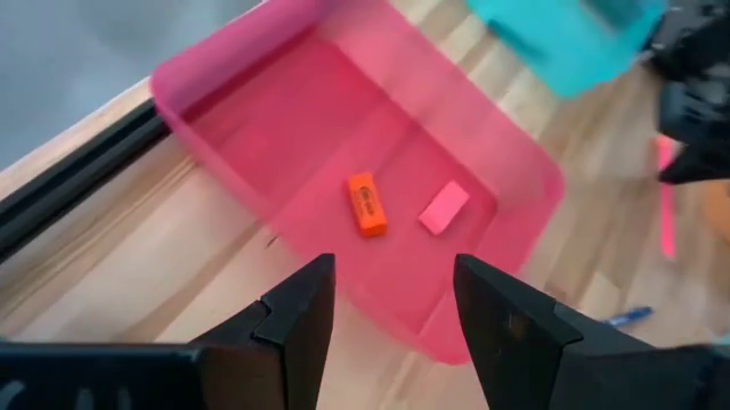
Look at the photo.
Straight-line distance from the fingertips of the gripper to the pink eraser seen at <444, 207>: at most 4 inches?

no

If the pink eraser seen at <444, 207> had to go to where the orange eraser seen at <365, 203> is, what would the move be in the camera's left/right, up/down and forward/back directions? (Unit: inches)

left: 2.7 / up: 0.1 / back: 1.0

